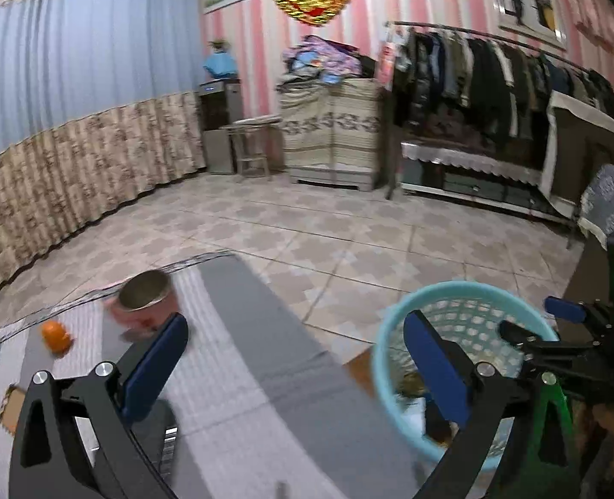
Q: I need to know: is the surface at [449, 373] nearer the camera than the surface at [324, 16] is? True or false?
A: True.
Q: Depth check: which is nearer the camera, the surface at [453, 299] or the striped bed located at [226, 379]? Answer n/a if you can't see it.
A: striped bed located at [226, 379]
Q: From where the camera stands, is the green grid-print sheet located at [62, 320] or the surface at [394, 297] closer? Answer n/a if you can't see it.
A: n/a
